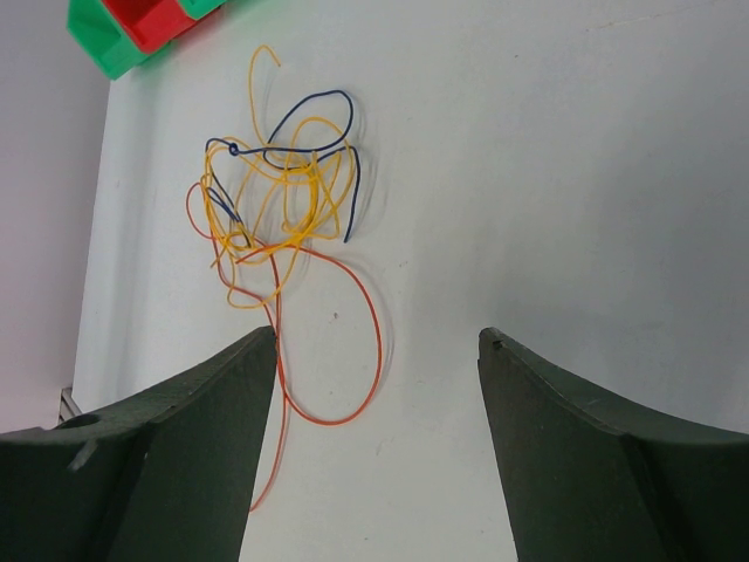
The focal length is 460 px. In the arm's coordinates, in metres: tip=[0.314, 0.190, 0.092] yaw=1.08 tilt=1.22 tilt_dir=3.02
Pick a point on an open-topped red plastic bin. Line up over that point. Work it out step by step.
Open-topped red plastic bin: at (152, 22)
Where the gripper would land: (497, 343)
Error right in the image ~ -0.318 m
Error up in the image ~ 0.315 m
Image right, in the arm's axes = (cos(yaw), sin(yaw)) = (cos(1.08), sin(1.08)) = (0.471, 0.882)
Image up, in the arm's axes = (-sin(yaw), cos(yaw)) = (-0.882, 0.471)
Move = error right * image right + error up * image up = -0.318 * (0.471, 0.882) + 0.315 * (-0.882, 0.471) = (-0.428, -0.132) m
Target = tip + move = (0.314, 0.190) + (-0.428, -0.132) = (-0.114, 0.058) m
Length of the move = sqrt((-0.428)**2 + (-0.132)**2) = 0.448 m
Already lined up (within 0.02 m)? 0.448 >= 0.02, so no
